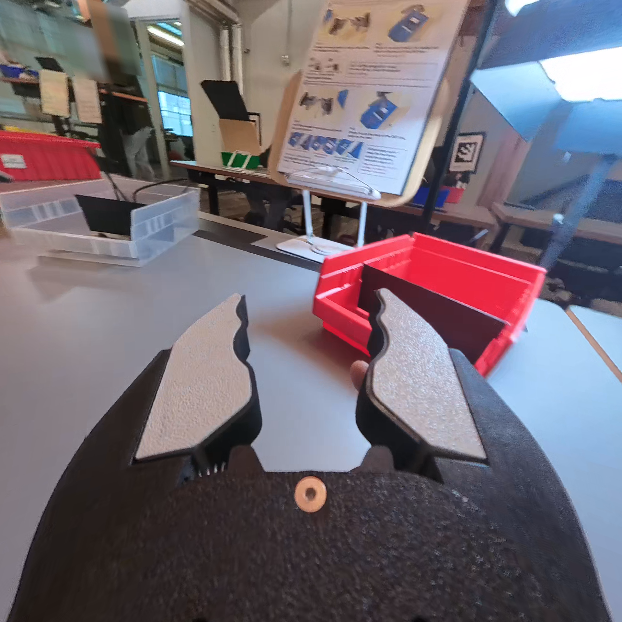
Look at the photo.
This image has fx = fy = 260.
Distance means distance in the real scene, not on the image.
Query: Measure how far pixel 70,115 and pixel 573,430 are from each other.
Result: 3.54 meters.
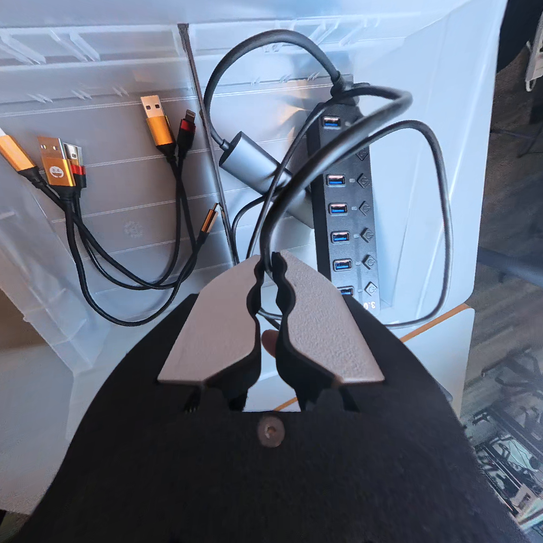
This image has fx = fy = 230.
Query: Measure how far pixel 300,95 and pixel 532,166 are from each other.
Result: 1.77 meters.
